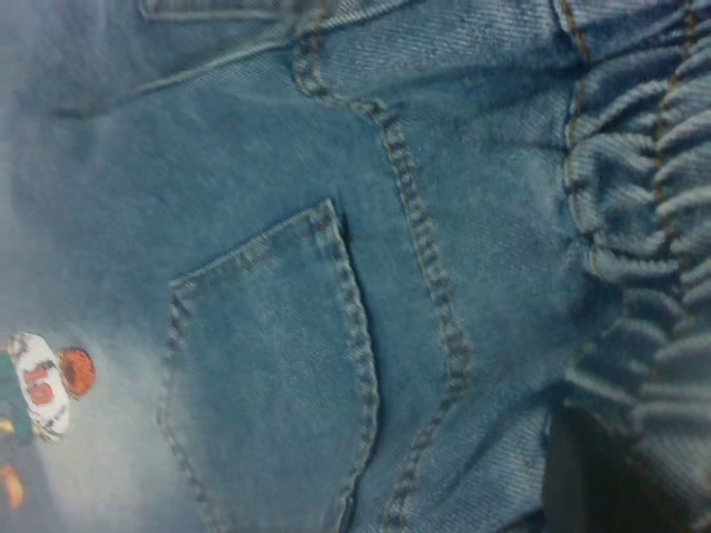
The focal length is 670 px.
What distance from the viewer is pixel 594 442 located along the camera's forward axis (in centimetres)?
10.7

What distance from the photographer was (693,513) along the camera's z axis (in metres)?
0.11

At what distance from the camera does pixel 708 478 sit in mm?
104

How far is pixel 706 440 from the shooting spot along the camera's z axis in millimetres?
107

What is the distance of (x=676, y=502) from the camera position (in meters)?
0.11
